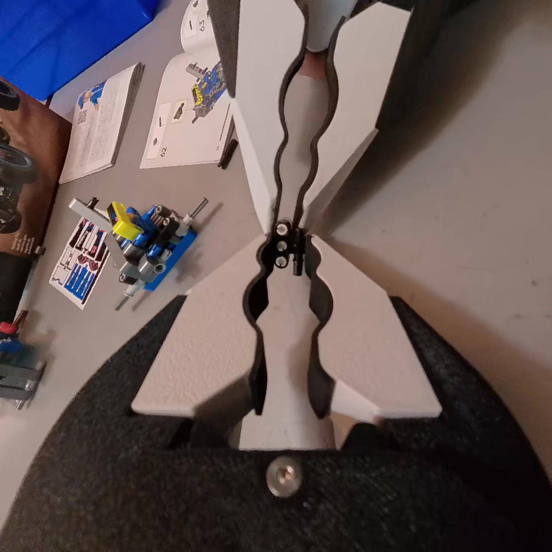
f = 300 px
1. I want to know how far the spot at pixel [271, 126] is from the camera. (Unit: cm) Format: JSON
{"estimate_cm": 12.6}
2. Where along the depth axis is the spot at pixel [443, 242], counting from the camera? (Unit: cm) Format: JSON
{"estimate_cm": 13.2}
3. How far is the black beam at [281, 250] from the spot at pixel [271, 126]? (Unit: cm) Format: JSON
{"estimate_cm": 5.4}
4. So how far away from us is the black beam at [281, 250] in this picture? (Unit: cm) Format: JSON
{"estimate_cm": 14.4}
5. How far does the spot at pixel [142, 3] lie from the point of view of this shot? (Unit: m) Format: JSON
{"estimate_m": 0.356}
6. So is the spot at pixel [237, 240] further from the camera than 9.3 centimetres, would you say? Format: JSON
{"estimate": true}
